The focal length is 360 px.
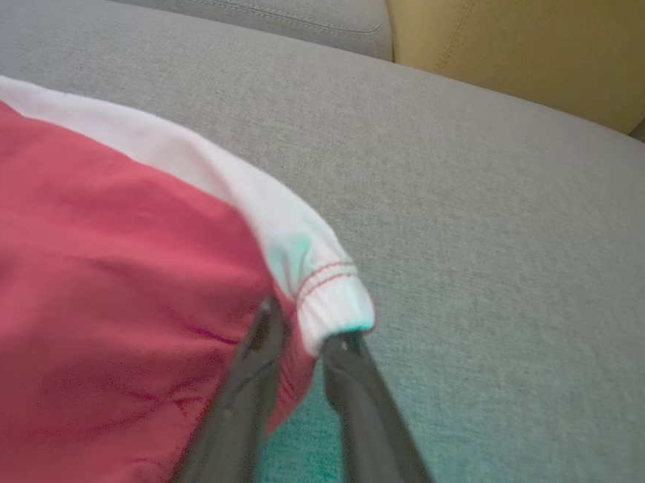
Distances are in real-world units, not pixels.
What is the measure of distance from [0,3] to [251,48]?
17.3 cm

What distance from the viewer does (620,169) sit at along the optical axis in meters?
0.285

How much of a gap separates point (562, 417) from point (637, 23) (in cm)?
45.3

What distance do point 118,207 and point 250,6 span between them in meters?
0.416

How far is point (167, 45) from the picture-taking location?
23.7 centimetres

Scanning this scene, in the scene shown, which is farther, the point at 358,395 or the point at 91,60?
the point at 91,60

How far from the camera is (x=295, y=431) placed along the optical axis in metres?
0.107

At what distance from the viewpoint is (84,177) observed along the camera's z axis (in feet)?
0.424

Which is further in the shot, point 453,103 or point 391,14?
point 391,14

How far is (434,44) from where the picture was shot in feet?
1.501

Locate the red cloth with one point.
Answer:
[9,263]

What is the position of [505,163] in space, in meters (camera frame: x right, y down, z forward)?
(0.113, -0.048, 0.238)

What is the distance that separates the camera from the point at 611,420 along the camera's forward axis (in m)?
0.136

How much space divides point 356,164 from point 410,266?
65 mm

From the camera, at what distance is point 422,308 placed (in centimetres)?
14.7

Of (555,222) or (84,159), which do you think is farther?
(555,222)

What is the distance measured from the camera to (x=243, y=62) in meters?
0.243

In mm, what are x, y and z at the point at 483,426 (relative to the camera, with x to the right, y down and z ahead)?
(56, 64, 123)
